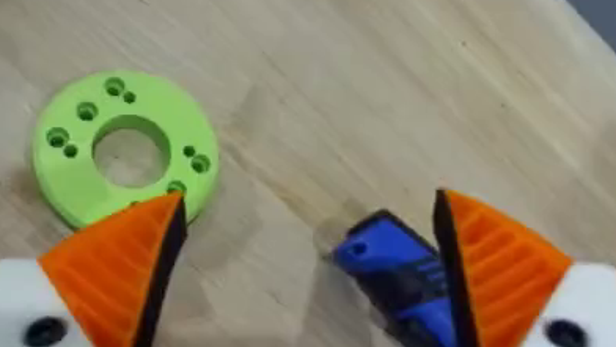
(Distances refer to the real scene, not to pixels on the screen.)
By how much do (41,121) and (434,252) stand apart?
0.703 feet

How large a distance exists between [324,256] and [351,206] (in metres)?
0.036

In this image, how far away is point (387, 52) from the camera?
39.2 cm

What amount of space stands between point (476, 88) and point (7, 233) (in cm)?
31.7

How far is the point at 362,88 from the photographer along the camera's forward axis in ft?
1.231

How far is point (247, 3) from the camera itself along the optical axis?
0.354m

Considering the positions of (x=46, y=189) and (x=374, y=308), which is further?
(x=374, y=308)

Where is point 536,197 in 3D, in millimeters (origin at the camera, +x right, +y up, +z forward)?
(164, -17, 417)

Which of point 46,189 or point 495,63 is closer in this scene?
point 46,189

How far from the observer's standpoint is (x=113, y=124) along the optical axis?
0.946 ft

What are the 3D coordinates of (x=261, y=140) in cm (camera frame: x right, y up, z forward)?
(-2.7, 1.9, 33.5)

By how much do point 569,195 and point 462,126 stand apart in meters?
0.103

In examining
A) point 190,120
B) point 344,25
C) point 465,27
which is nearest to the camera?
point 190,120

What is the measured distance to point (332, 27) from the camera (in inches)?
14.87

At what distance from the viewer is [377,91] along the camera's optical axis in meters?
0.380

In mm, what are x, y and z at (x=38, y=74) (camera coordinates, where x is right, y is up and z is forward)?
(-137, 51, 290)

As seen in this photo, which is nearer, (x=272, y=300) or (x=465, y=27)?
(x=272, y=300)

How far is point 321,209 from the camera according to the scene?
34.0 cm

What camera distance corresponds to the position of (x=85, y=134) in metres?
0.272

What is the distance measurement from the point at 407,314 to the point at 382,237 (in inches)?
1.73

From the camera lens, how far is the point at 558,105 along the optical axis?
45.2cm

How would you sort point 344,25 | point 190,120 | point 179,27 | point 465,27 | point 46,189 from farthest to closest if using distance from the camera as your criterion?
point 465,27
point 344,25
point 179,27
point 190,120
point 46,189

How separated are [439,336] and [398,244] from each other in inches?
2.11
